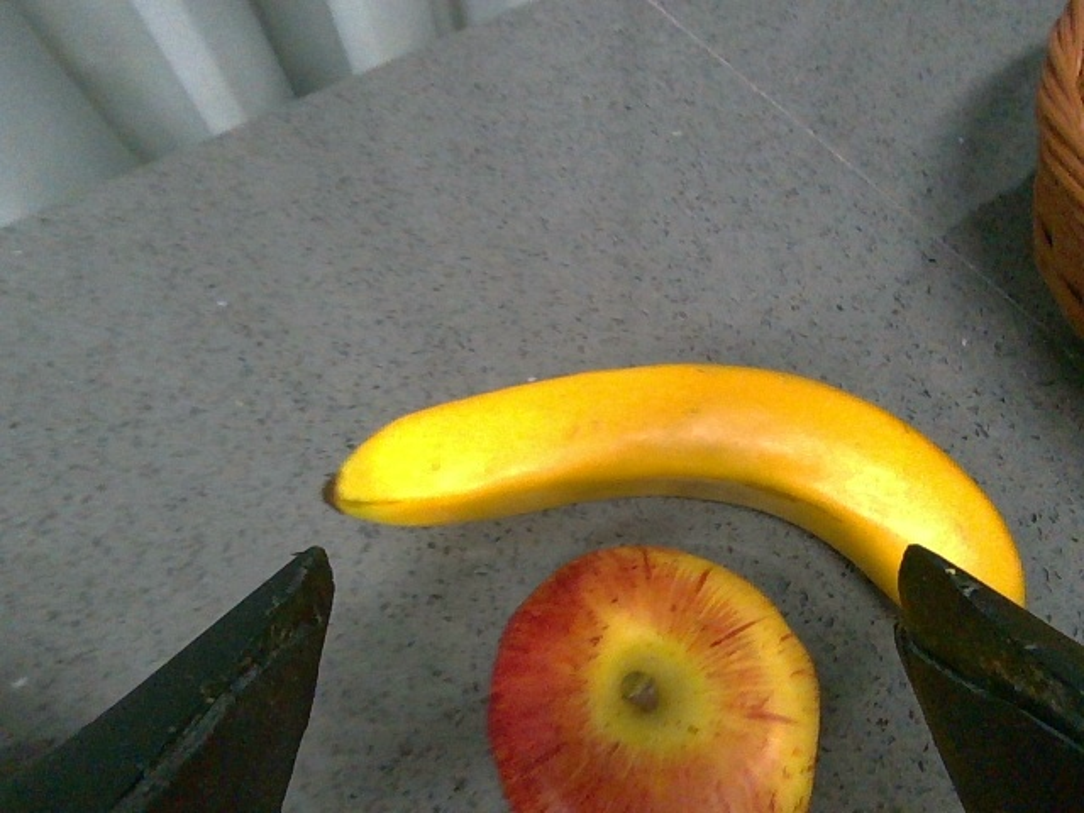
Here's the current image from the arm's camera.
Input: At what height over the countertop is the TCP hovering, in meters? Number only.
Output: 0.098
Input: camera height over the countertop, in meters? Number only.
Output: 0.197
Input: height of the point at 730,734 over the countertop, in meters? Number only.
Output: 0.060
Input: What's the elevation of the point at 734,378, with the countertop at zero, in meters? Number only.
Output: 0.037
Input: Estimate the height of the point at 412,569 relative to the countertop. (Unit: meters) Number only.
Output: 0.000
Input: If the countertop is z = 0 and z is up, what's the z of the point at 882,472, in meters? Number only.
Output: 0.035
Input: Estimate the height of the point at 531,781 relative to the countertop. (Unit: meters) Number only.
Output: 0.058
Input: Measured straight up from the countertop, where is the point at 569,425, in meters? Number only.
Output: 0.034
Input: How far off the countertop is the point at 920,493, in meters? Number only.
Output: 0.034
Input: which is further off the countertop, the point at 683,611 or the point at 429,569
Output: point at 683,611
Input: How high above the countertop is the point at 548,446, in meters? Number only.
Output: 0.032
